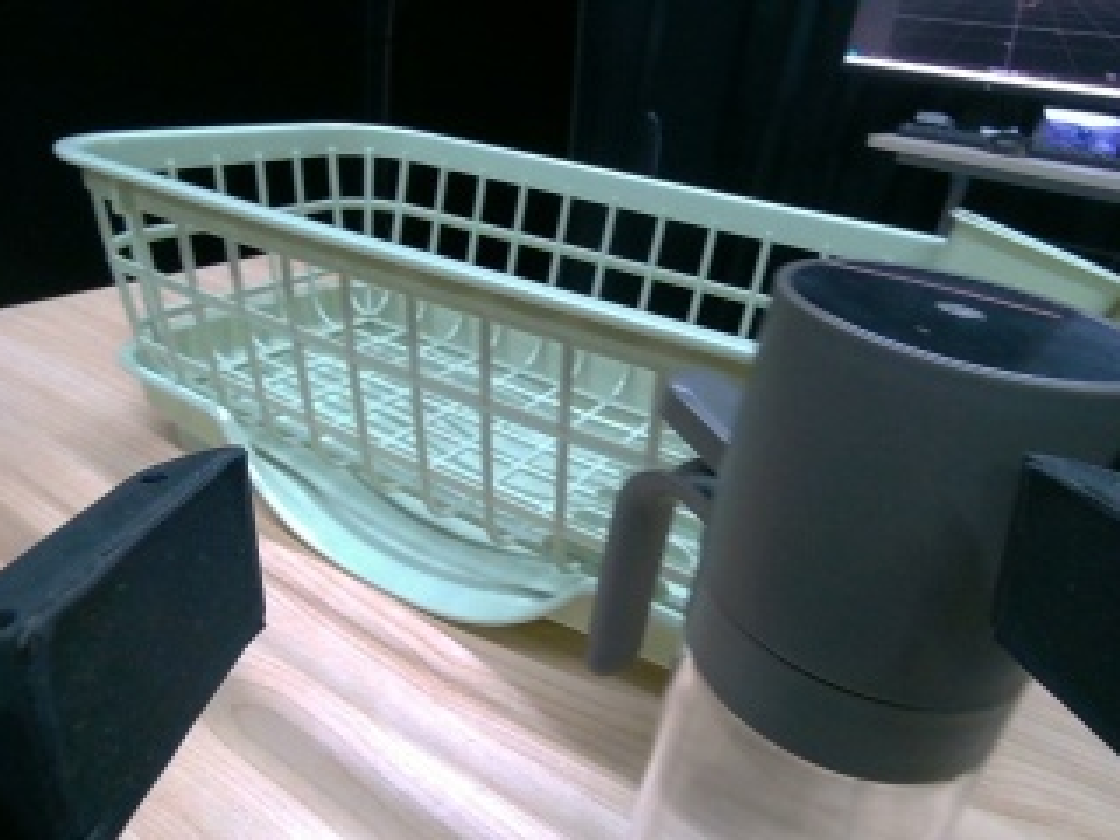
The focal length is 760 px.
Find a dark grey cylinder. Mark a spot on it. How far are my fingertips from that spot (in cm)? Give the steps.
Where the fingertips would meet: pixel (615, 464), depth ≈ 11.2 cm
Dark grey cylinder: pixel (929, 376), depth ≈ 9.7 cm
Forward = object depth − fingertip depth = 9.7 − 11.2 = -1.5 cm
Right of the fingertips ≈ 3.9 cm
Down from the fingertips ≈ -1.2 cm
Total distance = √(forward² + right² + down²) = √((-1.5)² + 3.9² + (-1.2)²) = 4.3 cm
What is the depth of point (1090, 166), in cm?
136.7
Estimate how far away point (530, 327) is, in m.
0.229
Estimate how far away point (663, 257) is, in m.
1.909
